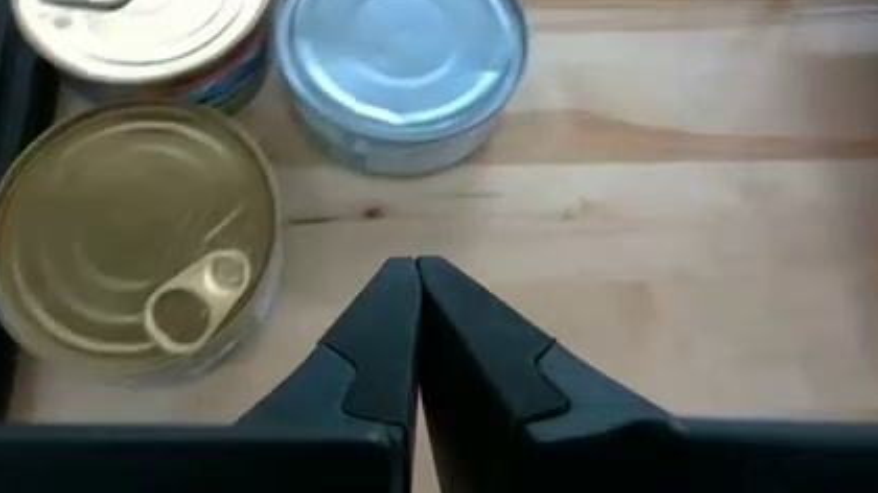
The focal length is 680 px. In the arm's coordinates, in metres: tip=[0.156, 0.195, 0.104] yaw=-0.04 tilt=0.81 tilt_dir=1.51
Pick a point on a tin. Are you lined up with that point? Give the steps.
Tin: pixel (400, 32)
Spot straight below the gripper: (382, 397)
Offset right in the picture ≈ 0.004 m
Offset up in the picture ≈ 0.113 m
Picture right, in the arm's axes = (cos(yaw), sin(yaw)) = (cos(-0.04), sin(-0.04)) = (0.999, -0.040)
Picture up, in the arm's axes = (-sin(yaw), cos(yaw)) = (0.040, 0.999)
Move = offset right · picture right + offset up · picture up = 0.004 · (0.999, -0.040) + 0.113 · (0.040, 0.999) = (0.009, 0.113) m
New position = tip + move = (0.156, 0.195) + (0.009, 0.113) = (0.165, 0.308) m
Distance to move = √(0.009² + 0.113²) = 0.113 m
Lined up (within 0.02 m)? 0.113 ≥ 0.02, so no
